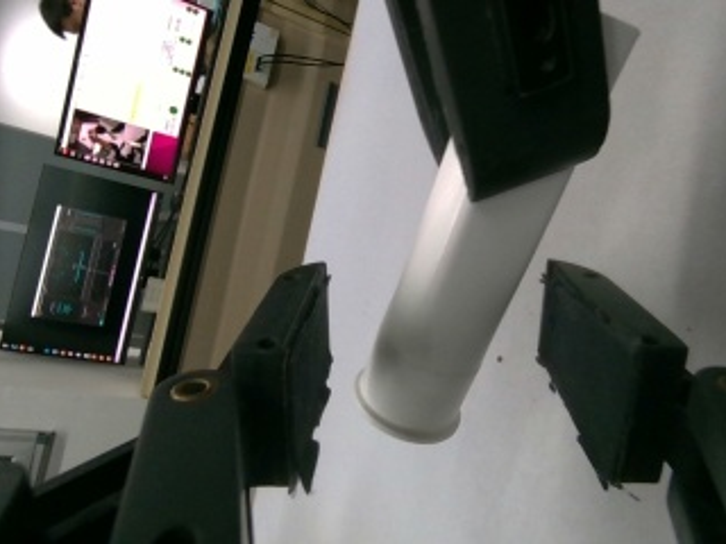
Q: Tell me how far into the scene the spot at x=223, y=173 sits, measured from the camera. In meters, please.
A: 1.436
Q: Tell me how far into the scene the spot at x=17, y=427 sits, measured from the camera. In meters, please.
A: 1.222
Q: Tell me how far into the scene the spot at x=477, y=420 sits, measured from the camera. In meters, please.
A: 0.177
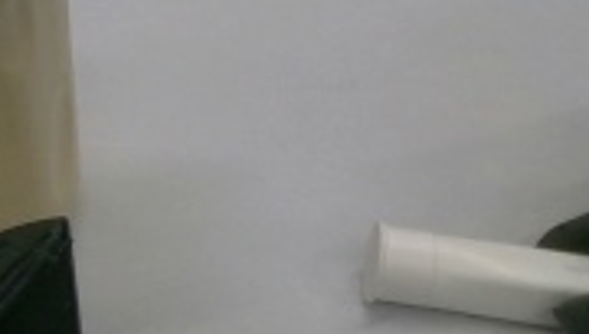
Q: Tell me how far into the scene the spot at x=410, y=44 sits, measured from the camera. In meters, please.
A: 0.395
Q: Tell me how far into the scene the spot at x=541, y=257 sits, measured from the camera. In meters, please.
A: 0.230
Q: Tell me how far into the scene the spot at x=214, y=18 sits, measured from the camera. In meters, please.
A: 0.389
